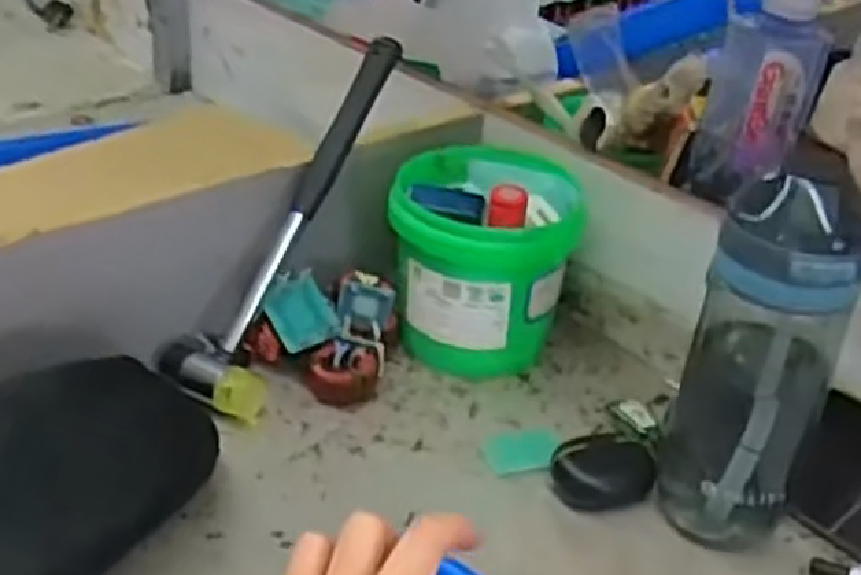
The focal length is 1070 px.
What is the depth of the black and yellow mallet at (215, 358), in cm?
71.4
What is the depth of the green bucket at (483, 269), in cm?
74.0
